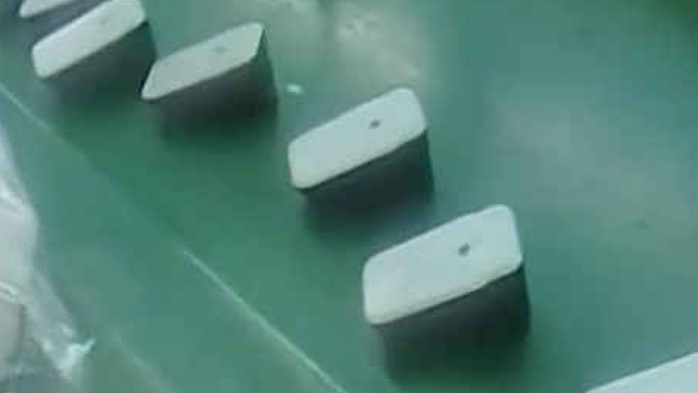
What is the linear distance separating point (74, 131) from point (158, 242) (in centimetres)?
9.7

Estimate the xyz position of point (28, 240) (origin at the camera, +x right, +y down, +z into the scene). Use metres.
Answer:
(-0.123, 0.017, 0.463)

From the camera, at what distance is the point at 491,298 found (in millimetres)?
467

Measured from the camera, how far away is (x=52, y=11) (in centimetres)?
68.0

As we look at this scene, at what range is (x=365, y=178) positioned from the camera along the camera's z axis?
538 mm

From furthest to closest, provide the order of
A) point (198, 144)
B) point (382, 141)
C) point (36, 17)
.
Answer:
point (36, 17) → point (198, 144) → point (382, 141)

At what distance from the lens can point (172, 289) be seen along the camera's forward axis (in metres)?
0.55

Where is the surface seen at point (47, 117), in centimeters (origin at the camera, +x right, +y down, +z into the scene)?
(-16.0, -4.2, 63.4)

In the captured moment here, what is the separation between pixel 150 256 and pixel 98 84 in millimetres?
126

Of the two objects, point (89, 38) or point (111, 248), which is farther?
point (89, 38)

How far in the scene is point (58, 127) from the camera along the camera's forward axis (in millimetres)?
631

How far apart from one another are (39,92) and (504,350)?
0.996 ft

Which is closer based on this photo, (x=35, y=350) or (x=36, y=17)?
(x=35, y=350)

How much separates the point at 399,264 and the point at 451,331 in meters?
0.04

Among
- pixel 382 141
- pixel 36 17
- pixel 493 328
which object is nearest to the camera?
pixel 493 328

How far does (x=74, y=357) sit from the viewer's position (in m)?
0.43

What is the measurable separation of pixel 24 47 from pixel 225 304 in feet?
0.71

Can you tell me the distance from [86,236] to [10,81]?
0.12m

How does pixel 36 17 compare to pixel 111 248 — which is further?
pixel 36 17

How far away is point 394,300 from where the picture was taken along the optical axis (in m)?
0.47

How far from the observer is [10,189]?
48.2 cm

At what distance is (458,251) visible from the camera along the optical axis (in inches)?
18.42

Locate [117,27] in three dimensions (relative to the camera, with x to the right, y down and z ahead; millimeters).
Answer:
(-126, -93, 644)
